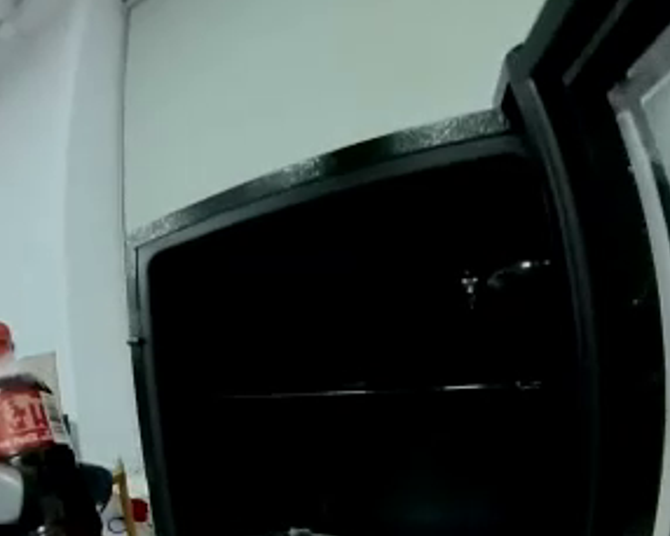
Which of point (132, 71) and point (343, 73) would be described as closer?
point (343, 73)

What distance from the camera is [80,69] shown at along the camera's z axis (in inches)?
46.60

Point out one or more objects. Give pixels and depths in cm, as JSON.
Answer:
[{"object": "held bottle", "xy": [10, 417], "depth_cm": 12.2}]

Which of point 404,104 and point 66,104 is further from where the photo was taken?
point 66,104

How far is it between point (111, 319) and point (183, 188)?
0.51 meters

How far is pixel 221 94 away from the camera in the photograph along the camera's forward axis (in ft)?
3.72

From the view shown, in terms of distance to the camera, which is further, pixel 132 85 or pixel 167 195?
pixel 132 85

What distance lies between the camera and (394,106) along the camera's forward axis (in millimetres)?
929

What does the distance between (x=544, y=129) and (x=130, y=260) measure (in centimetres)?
35.6

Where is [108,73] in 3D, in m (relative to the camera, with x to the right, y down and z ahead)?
(-0.901, -0.881, 1.306)

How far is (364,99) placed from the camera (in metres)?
0.96

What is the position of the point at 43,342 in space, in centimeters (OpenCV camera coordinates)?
(-100.6, 20.6, 96.6)

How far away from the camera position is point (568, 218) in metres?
0.17

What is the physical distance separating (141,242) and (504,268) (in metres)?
0.33

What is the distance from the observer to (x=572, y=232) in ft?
0.55

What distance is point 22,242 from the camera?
1109mm

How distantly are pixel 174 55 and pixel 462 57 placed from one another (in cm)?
103.0

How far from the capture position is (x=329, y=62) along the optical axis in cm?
101.7
